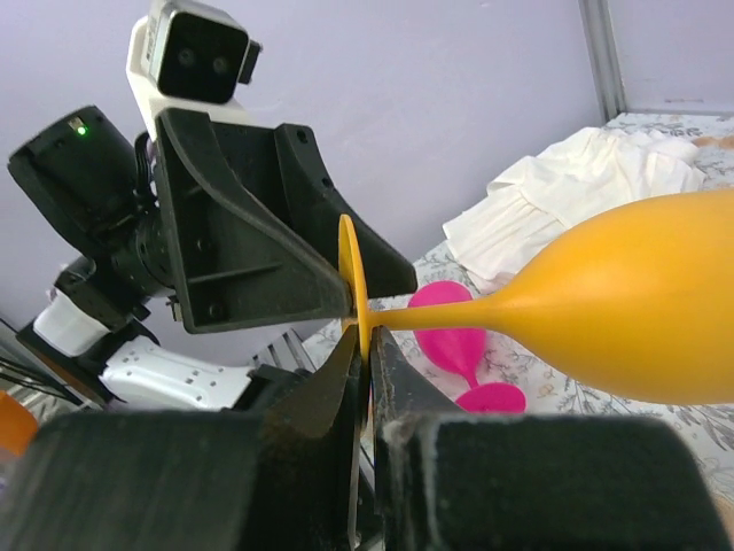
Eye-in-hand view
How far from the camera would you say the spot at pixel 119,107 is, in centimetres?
Roughly 54.1 cm.
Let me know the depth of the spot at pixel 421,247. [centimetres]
Depth: 79.4 cm.
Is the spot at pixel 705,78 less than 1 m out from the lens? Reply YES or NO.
YES
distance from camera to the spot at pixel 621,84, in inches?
Around 31.8 in.
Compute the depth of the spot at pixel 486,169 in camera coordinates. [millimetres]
Its depth is about 790 mm.
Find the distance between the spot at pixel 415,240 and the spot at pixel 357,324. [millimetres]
About 648 mm.
